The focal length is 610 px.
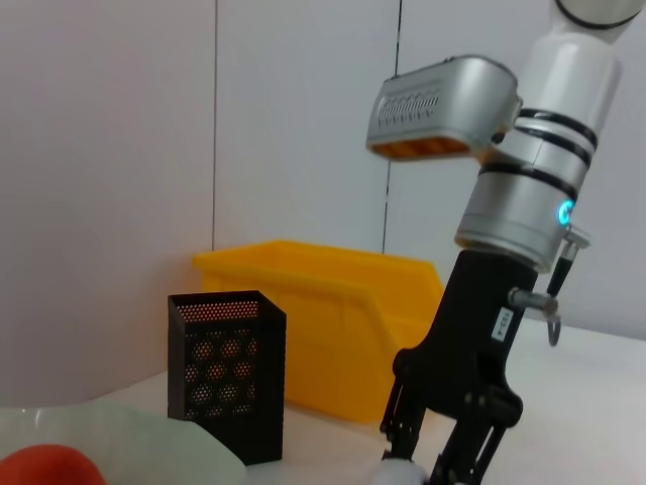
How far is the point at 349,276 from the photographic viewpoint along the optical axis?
62.9cm

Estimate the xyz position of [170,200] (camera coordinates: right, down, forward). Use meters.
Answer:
(-0.137, -0.042, 0.580)

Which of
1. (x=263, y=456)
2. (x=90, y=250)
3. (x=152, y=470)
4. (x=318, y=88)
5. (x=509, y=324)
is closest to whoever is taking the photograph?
(x=509, y=324)

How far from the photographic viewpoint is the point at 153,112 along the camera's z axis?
54.9 centimetres

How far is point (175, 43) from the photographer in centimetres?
56.1

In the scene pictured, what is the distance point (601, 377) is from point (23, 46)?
60.9 centimetres

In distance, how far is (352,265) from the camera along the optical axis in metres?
0.626

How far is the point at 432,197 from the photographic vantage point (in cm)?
93.6

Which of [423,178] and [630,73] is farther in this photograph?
[423,178]

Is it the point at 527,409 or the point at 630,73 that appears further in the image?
the point at 630,73

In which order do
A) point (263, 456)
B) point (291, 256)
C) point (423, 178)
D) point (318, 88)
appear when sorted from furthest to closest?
point (423, 178) → point (318, 88) → point (291, 256) → point (263, 456)

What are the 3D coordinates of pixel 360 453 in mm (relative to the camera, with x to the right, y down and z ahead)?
(34, 158, 468)

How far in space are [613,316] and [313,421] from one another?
0.504 m

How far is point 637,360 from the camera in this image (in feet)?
2.295

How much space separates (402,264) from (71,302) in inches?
11.77

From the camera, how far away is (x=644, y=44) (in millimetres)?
775

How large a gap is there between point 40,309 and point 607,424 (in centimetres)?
47.7

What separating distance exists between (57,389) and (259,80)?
37.4 cm

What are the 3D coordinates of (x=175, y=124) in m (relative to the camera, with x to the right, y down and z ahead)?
(-0.131, -0.112, 0.574)

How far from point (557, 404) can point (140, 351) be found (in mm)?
389

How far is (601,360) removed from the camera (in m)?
0.695

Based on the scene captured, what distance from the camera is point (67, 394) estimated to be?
0.509 m

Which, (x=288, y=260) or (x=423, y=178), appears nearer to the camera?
(x=288, y=260)
